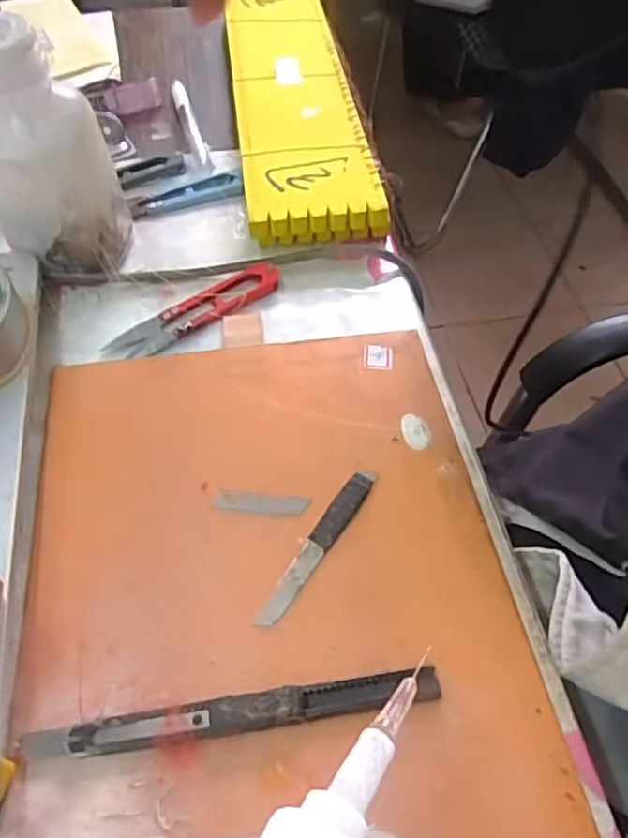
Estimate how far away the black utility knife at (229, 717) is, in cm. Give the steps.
Opposite edges: (21, 752), (437, 680)
Actual size parallel to the image plane ≈ 14.5 cm
Size in pixels = √((437 - 21)² + (752 - 680)²) = 422 px
Focal length ≈ 630 px
Depth = focal length × actual size / size in pixels = 630 × 14.5 / 422 = 21.6 cm
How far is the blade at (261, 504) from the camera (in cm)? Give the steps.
Opposite edges: (213, 499), (307, 508)
Actual size parallel to the image plane ≈ 4.0 cm
Size in pixels = √((307 - 213)² + (508 - 499)²) = 94 px
Depth = focal length × actual size / size in pixels = 630 × 4.0 / 94 = 26.8 cm
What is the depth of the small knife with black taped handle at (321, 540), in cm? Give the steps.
Opposite edges: (367, 474), (261, 627)
Actual size parallel to the image plane ≈ 7.6 cm
Size in pixels = √((367 - 261)² + (627 - 474)²) = 186 px
Depth = focal length × actual size / size in pixels = 630 × 7.6 / 186 = 25.7 cm
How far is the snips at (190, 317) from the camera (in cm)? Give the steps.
Opposite edges: (106, 358), (278, 269)
Actual size parallel to the image plane ≈ 10.3 cm
Size in pixels = √((278 - 106)² + (358 - 269)²) = 194 px
Depth = focal length × actual size / size in pixels = 630 × 10.3 / 194 = 33.4 cm
